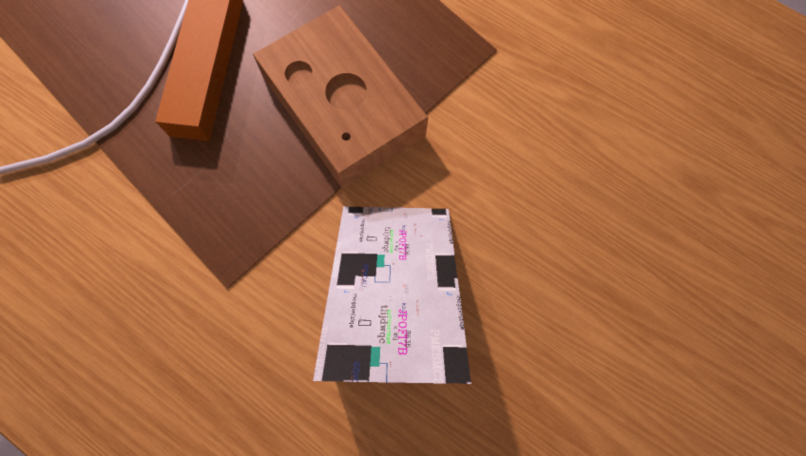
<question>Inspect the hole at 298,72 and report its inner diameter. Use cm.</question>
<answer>2 cm</answer>
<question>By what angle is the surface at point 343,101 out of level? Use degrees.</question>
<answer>0°</answer>
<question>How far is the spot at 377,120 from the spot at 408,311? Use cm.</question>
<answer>14 cm</answer>
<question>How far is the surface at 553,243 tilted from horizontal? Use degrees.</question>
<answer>0°</answer>
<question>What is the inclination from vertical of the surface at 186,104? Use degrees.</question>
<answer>90°</answer>
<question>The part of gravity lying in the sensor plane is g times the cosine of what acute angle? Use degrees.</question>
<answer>74°</answer>
